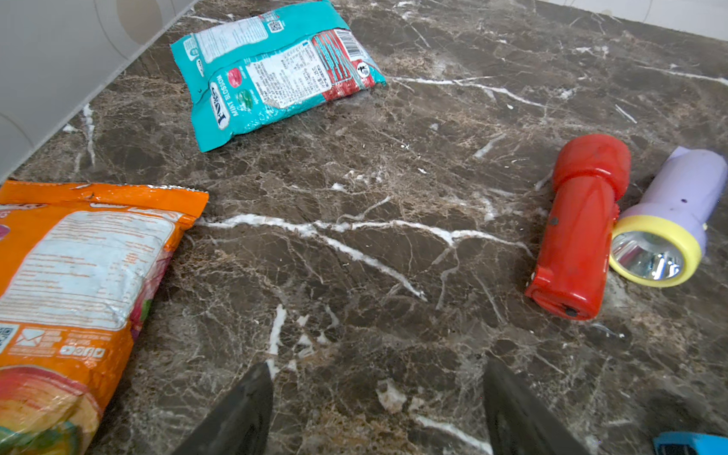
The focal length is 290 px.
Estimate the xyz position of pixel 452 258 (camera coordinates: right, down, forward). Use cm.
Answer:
(6.1, 2.0, 19.8)

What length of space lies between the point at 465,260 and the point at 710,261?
0.19 metres

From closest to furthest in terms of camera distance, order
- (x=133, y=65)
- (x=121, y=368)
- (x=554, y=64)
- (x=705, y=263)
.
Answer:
(x=121, y=368)
(x=705, y=263)
(x=133, y=65)
(x=554, y=64)

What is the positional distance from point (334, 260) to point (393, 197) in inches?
2.51

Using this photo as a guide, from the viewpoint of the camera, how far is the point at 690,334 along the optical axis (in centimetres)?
17.9

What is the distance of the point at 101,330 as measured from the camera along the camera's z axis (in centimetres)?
14.7

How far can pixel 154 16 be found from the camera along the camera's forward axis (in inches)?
14.02

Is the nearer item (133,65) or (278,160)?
(278,160)

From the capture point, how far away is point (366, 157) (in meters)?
0.23

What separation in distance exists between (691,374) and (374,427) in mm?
193

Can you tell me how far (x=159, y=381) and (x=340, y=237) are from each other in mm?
123

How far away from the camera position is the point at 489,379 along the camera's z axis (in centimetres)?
9.3

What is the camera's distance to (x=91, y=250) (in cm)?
16.0

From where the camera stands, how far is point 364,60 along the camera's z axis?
9.83 inches

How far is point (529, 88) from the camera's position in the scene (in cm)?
28.3

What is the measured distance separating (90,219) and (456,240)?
8.89 inches

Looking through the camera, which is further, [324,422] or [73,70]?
[73,70]

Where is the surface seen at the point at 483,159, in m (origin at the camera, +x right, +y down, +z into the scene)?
(0.102, -0.054, 0.239)

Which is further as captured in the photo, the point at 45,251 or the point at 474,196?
the point at 474,196

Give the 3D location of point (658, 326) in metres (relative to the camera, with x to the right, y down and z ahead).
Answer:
(0.191, 0.060, 0.181)

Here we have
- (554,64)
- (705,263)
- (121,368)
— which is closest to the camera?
(121,368)

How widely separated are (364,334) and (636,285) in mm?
191

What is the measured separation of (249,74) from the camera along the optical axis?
0.780 ft
